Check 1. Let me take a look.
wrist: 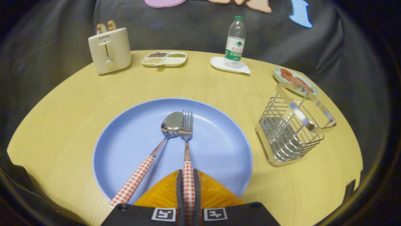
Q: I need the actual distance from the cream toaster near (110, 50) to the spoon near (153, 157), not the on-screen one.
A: 15.4 in.
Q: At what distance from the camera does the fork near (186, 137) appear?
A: 7.7 in.
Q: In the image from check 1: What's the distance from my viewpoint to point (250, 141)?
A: 8.4 in.
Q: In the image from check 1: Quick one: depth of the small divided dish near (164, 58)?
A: 17.4 in.
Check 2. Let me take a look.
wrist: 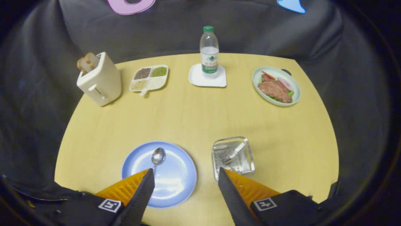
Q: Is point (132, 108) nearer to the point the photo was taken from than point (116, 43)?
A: Yes.
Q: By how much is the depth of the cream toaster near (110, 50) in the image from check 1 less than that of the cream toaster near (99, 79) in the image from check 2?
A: 2.2 in.
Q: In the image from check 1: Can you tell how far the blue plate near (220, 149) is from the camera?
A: 7.3 in.
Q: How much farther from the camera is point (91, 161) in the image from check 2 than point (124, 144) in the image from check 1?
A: 6.1 in.
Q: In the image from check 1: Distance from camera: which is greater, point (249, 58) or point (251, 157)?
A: Point (249, 58).
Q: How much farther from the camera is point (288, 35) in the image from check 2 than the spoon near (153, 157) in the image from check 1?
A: 13.8 in.
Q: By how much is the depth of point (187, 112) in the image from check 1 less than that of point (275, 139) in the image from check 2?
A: 4.8 in.
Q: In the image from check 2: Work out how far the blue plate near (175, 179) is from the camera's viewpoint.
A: 11.9 in.
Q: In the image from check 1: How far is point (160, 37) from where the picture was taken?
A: 24.7 in.
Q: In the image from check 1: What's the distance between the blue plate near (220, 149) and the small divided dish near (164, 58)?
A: 16.1 in.
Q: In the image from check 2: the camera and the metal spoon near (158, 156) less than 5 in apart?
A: No.
